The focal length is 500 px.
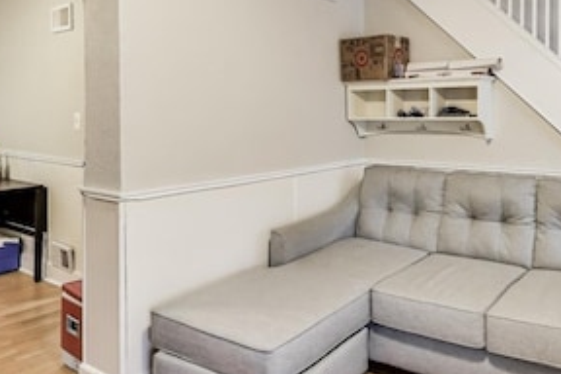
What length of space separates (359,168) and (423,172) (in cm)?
68

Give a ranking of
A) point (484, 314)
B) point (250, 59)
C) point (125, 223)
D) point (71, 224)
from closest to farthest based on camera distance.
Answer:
point (484, 314), point (125, 223), point (250, 59), point (71, 224)

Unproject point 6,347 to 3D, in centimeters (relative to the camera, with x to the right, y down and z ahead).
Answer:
(-140, 87, 325)

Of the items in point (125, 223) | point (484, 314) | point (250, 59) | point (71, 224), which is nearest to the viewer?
point (484, 314)

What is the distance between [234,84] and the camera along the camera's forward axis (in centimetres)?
278

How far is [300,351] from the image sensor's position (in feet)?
6.38

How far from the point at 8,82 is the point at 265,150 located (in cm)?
292

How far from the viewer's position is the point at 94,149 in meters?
2.52

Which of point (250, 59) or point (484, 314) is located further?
point (250, 59)

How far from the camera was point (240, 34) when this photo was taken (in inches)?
109

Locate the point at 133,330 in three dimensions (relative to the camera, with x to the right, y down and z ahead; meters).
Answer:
(-0.59, 0.62, 2.44)

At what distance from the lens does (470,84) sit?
281 centimetres

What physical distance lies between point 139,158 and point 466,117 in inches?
70.6

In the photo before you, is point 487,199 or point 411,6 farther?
point 411,6

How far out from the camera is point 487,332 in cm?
190

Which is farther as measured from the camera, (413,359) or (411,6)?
(411,6)

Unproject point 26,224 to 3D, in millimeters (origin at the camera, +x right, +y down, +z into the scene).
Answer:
(-1928, 289, 4717)

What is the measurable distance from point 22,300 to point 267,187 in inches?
81.9

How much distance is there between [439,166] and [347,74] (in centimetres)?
88

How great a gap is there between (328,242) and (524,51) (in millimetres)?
1644

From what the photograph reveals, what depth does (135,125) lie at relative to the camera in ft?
7.91

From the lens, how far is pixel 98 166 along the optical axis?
8.24 feet

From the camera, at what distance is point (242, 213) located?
2.83m
